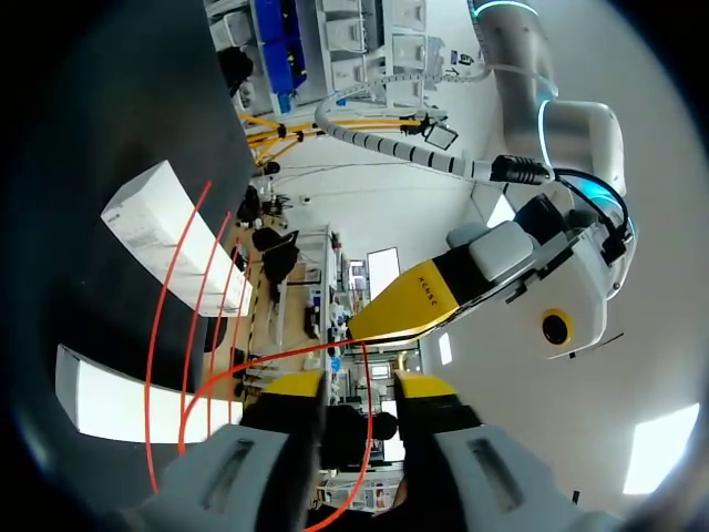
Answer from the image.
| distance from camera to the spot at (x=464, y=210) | 10.4 ft |
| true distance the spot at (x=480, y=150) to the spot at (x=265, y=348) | 10.9 ft |
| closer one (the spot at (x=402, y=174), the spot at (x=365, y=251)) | the spot at (x=402, y=174) |
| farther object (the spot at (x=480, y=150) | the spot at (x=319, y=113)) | the spot at (x=480, y=150) |
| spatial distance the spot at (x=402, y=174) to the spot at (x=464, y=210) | 4.0 ft |
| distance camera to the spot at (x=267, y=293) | 8.1 ft |
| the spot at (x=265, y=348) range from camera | 7.2 ft |
